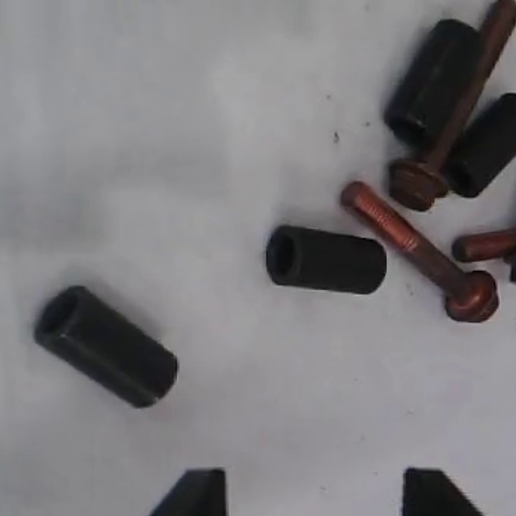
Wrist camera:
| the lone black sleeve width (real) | 2 centimeters. |
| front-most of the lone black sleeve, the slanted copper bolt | The lone black sleeve. |
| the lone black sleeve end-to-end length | 4 centimeters. |
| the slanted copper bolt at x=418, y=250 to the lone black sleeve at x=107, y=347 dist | 11 centimeters. |
